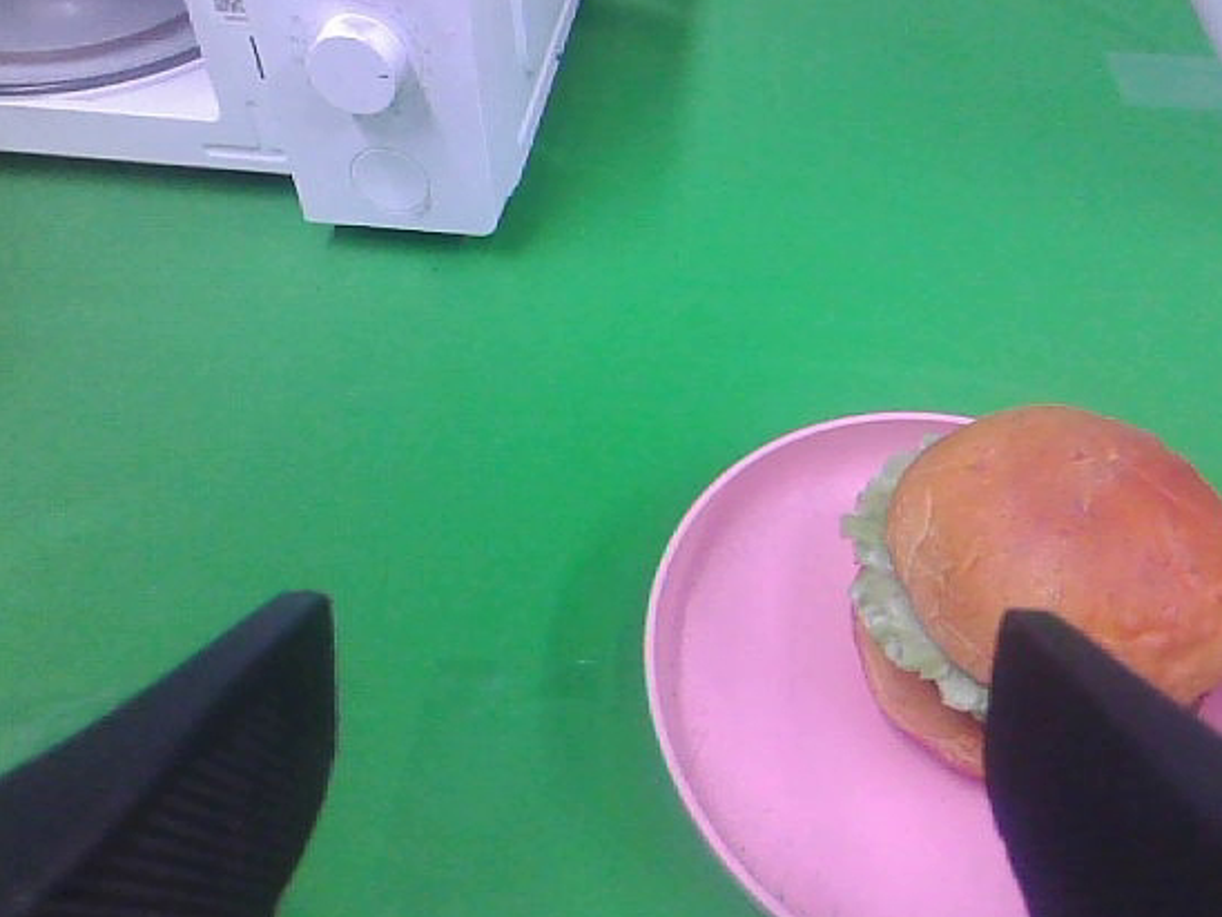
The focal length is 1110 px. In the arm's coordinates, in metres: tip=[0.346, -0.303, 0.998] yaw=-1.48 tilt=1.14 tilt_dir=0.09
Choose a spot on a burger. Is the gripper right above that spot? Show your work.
Burger: at (1055, 576)
Going straight down, the gripper lands: below the picture
Error right in the picture: about 0.112 m
Error up in the picture: about 0.117 m
Picture right, in the arm's axes = (cos(yaw), sin(yaw)) = (cos(-1.48), sin(-1.48)) = (0.091, -0.996)
Picture up, in the arm's axes = (-sin(yaw), cos(yaw)) = (0.996, 0.091)
Move = error right * picture right + error up * picture up = 0.112 * (0.091, -0.996) + 0.117 * (0.996, 0.091) = (0.127, -0.101) m
New position = tip + move = (0.346, -0.303) + (0.127, -0.101) = (0.473, -0.404) m
Length of the move = sqrt(0.127^2 + (-0.101)^2) = 0.162 m
Lined up (within 0.02 m)? 0.162 >= 0.02, so no
